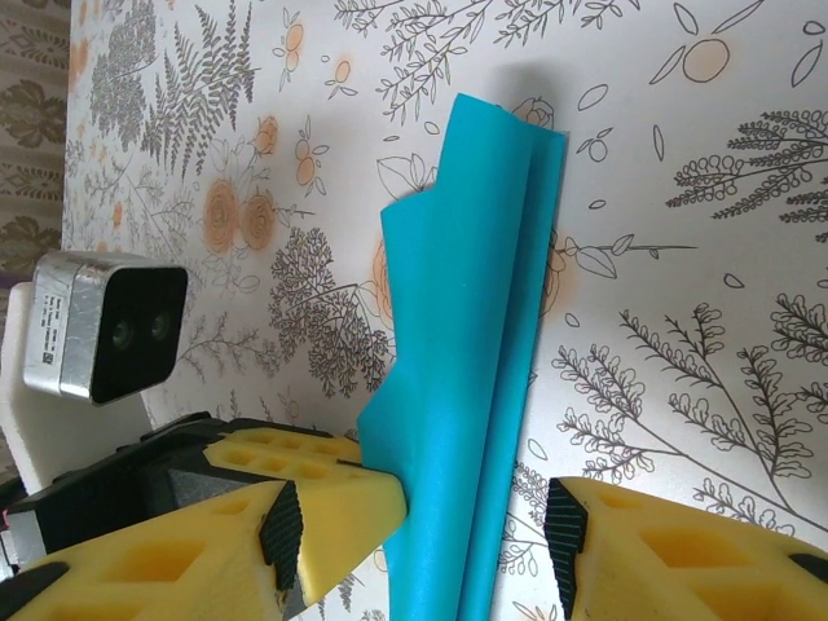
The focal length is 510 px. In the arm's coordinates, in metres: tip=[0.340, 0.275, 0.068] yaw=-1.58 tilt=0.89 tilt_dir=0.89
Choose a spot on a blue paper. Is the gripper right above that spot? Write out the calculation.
Blue paper: at (467, 242)
Where the gripper would land: (567, 453)
Gap right in the image ~ -0.013 m
Gap up in the image ~ 0.055 m
Image right, in the arm's axes = (cos(yaw), sin(yaw)) = (cos(-1.58), sin(-1.58)) = (-0.009, -1.000)
Image up, in the arm's axes = (-sin(yaw), cos(yaw)) = (1.000, -0.009)
Move = gap right * image right + gap up * image up = -0.013 * (-0.009, -1.000) + 0.055 * (1.000, -0.009) = (0.055, 0.013) m
Goal = tip + move = (0.340, 0.275) + (0.055, 0.013) = (0.395, 0.288) m
Distance to move = sqrt(0.055**2 + 0.013**2) = 0.057 m
Lined up (within 0.02 m)? 0.057 >= 0.02, so no
